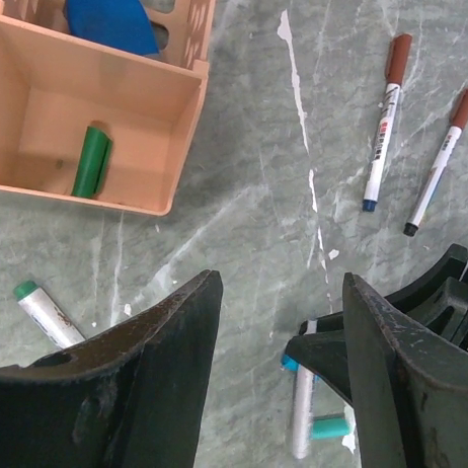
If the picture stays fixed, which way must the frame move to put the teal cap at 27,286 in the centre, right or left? Left
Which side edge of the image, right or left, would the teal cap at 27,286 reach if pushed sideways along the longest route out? Right
